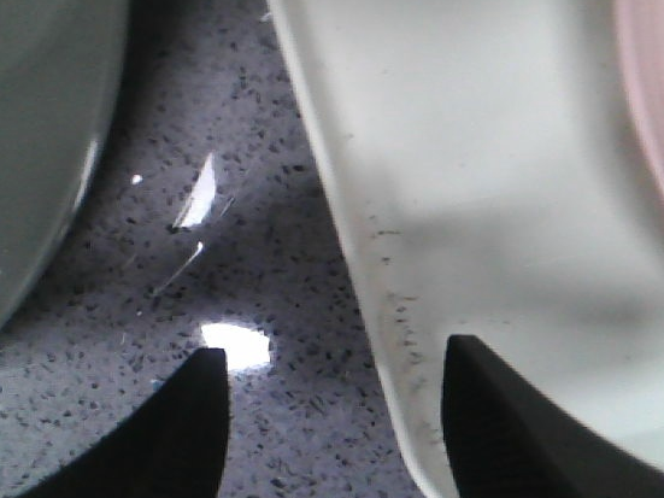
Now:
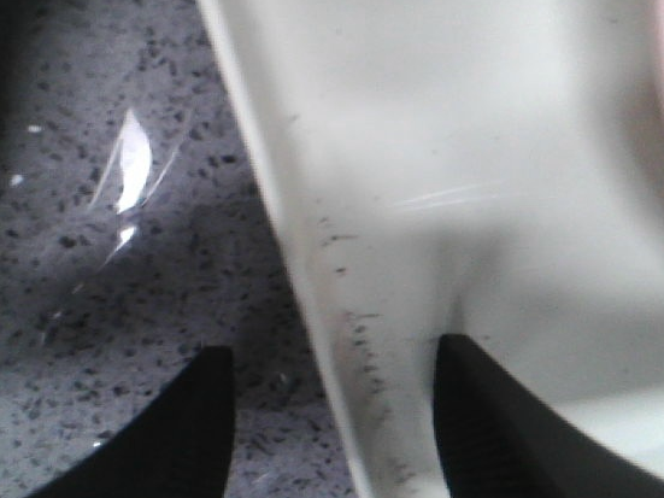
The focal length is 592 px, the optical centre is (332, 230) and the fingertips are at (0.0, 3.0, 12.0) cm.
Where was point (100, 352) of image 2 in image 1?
[192, 319]
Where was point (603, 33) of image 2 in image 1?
[594, 74]
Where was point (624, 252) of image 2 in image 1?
[614, 249]
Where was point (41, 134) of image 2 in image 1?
[157, 145]
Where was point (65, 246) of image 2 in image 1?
[170, 232]
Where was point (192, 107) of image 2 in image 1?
[271, 127]
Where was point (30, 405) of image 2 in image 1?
[135, 360]
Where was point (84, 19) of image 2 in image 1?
[193, 60]
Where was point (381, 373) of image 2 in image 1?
[418, 348]
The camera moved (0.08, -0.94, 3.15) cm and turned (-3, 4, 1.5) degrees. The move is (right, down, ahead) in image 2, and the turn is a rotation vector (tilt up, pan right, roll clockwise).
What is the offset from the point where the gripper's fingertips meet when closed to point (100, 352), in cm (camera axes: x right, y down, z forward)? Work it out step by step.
In image 1: (192, 319)
Lens distortion: small
Without the rotation = (192, 319) rotated by (3, -4, -1.5) degrees = (151, 293)
Disparity in y = 293 - 352 = -59 px
Pixels from centre = 293 - 230 = 63 px
Depth = (focal length * move down - pixels from centre * move ahead) / disparity = (592 * (-0.94) - 63 * 3.15) / (-59) = (-556.48 - 198.45) / (-59) = -754.93 / (-59) = 12.8 cm
Right of the camera = (x - centre x) * depth / focal length = (100 - 332) * 12.8 / 592 = -5.0 cm
Down from the camera = (y - centre y) * depth / focal length = (352 - 230) * 12.8 / 592 = 2.6 cm
Offset = (right, down, depth) - fingertips = (-5.0, 2.6, 12.8) - (0.0, 3.0, 12.0) = (-5.0, -0.4, 0.8) cm
If I closed now, would that point be between the fingertips? maybe
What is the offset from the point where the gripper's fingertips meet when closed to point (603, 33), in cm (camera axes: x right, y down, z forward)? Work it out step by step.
In image 1: (594, 74)
Lens distortion: small
Without the rotation = (594, 74) rotated by (3, -4, -1.5) degrees = (545, 39)
Disparity in x = 545 - 603 = -58 px
Pixels from centre = 545 - 332 = 213 px
Depth = (focal length * move right - pixels from centre * move ahead) / disparity = (592 * 0.08 - 213 * 3.15) / (-58) = (47.36 - 670.95) / (-58) = -623.59 / (-58) = 10.8 cm
Right of the camera = (x - centre x) * depth / focal length = (603 - 332) * 10.8 / 592 = 4.9 cm
Down from the camera = (y - centre y) * depth / focal length = (33 - 230) * 10.8 / 592 = -3.6 cm
Offset = (right, down, depth) - fingertips = (4.9, -3.6, 10.8) - (0.0, 3.0, 12.0) = (4.9, -6.6, -1.2) cm
If I closed now, would that point be between the fingertips? no
